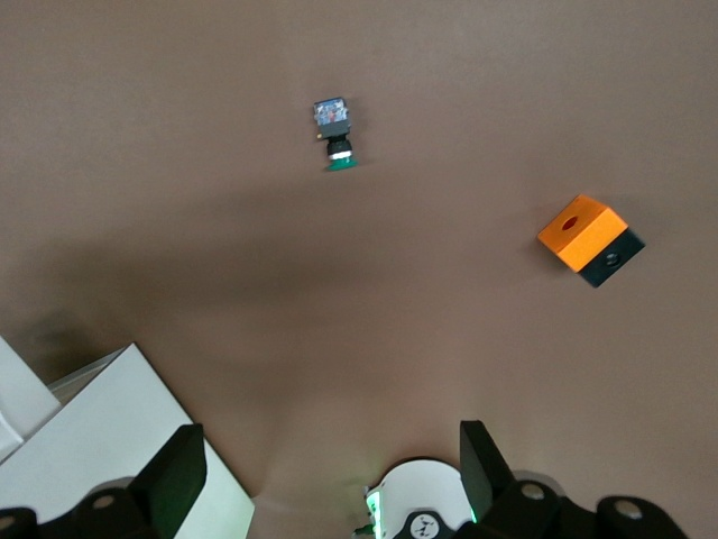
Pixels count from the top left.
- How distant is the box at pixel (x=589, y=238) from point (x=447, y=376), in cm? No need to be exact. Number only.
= 28
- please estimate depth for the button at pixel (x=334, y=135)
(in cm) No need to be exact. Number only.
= 49
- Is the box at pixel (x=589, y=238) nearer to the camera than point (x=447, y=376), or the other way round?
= box at pixel (x=589, y=238)
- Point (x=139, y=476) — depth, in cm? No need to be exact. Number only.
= 12
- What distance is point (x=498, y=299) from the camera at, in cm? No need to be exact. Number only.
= 58
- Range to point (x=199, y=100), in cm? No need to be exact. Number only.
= 51
